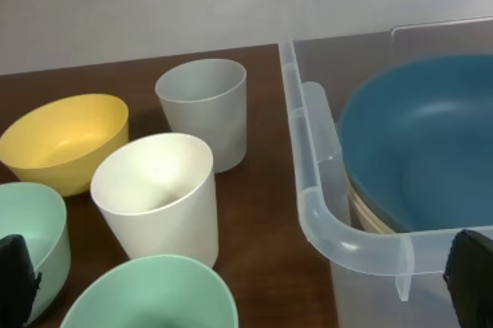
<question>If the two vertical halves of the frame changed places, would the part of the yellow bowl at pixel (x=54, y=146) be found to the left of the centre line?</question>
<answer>No.</answer>
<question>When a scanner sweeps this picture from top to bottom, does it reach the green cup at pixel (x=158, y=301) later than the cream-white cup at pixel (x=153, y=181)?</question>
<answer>Yes.</answer>
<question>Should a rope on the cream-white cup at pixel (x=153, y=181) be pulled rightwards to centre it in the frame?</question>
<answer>Yes.</answer>
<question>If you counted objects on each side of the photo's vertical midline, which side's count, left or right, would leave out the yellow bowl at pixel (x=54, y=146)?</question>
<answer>Right.</answer>
